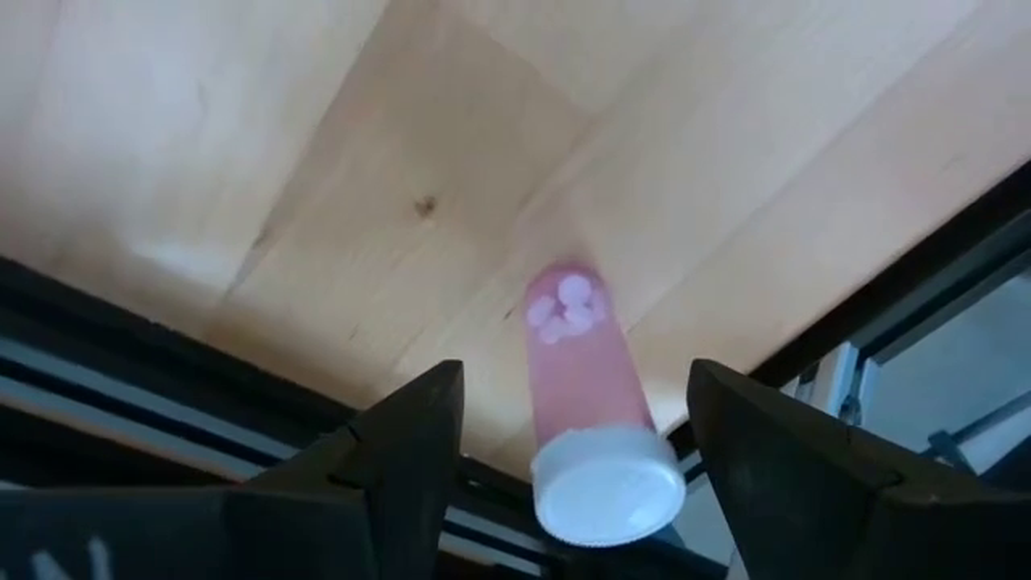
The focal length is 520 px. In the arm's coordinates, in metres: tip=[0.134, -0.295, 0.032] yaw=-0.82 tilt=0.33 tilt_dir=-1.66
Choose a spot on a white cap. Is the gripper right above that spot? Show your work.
White cap: at (608, 487)
Going straight down, the gripper lands at: (568, 386)
Error right in the image: about 0.000 m
Error up in the image: about -0.004 m
Image right, in the arm's axes = (cos(yaw), sin(yaw)) = (cos(-0.82), sin(-0.82)) = (0.682, -0.731)
Image up, in the arm's axes = (-sin(yaw), cos(yaw)) = (0.731, 0.682)
Move = error right * image right + error up * image up = 0.000 * (0.682, -0.731) + (-0.004) * (0.731, 0.682) = (-0.003, -0.003) m
Target = tip + move = (0.134, -0.295) + (-0.003, -0.003) = (0.131, -0.298) m
Length of the move = sqrt((-0.003)^2 + (-0.003)^2) = 0.004 m
Lined up (within 0.02 m)? 0.004 < 0.02, so yes
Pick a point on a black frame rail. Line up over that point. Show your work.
Black frame rail: at (145, 348)
Going straight down, the gripper lands at: (568, 386)
Error right in the image: about -0.102 m
Error up in the image: about -0.011 m (measured parallel to the ground, though from here the point appears above the landing spot)
Image right, in the arm's axes = (cos(yaw), sin(yaw)) = (cos(-0.82), sin(-0.82)) = (0.682, -0.731)
Image up, in the arm's axes = (-sin(yaw), cos(yaw)) = (0.731, 0.682)
Move = error right * image right + error up * image up = -0.102 * (0.682, -0.731) + (-0.011) * (0.731, 0.682) = (-0.078, 0.067) m
Target = tip + move = (0.134, -0.295) + (-0.078, 0.067) = (0.056, -0.228) m
Length of the move = sqrt((-0.078)^2 + 0.067^2) = 0.103 m
Lined up before the move (within 0.02 m)? 0.103 >= 0.02, so no
